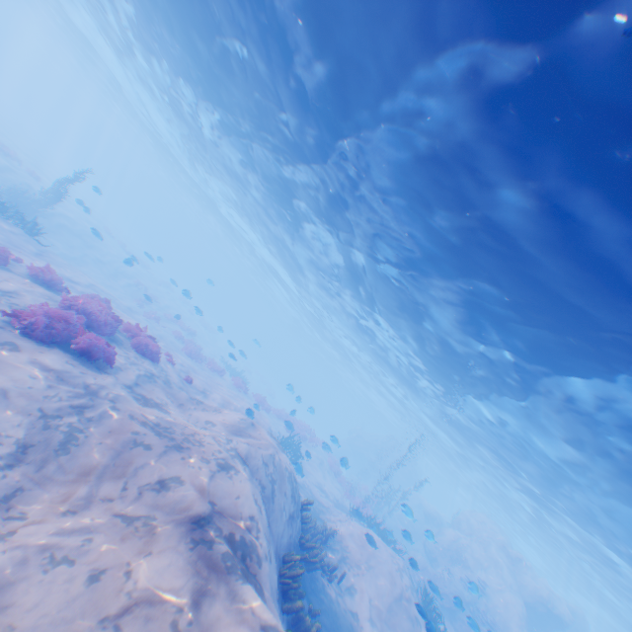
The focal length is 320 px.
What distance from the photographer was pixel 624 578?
73.3ft

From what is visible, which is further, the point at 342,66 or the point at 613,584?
the point at 613,584

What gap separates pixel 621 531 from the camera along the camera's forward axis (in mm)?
17484

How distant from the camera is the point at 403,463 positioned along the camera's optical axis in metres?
28.1

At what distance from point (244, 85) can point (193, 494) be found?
1709 centimetres

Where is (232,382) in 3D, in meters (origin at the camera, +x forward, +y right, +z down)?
(25.33, -6.69, 5.34)

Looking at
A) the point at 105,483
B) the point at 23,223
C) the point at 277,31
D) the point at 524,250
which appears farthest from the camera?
the point at 23,223

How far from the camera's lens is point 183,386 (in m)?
12.7

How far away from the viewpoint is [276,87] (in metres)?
13.1

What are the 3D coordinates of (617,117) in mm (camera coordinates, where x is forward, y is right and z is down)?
(5719, 5460, -3601)

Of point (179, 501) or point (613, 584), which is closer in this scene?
point (179, 501)

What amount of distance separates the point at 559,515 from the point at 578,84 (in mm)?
29580

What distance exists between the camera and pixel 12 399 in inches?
221

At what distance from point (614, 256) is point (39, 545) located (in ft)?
38.8

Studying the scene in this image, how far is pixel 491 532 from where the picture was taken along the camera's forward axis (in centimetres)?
3002

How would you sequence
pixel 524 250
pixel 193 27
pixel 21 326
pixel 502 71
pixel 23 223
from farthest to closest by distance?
pixel 23 223
pixel 193 27
pixel 524 250
pixel 21 326
pixel 502 71

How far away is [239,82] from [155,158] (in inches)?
2058

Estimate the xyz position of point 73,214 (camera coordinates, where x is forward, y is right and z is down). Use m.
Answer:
(30.12, -23.11, -9.65)

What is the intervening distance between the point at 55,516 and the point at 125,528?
37.3 inches

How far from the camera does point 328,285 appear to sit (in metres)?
28.3

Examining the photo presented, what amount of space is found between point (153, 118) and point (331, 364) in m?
55.2

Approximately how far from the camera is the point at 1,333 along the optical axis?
6.86 metres

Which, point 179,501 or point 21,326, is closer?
point 179,501
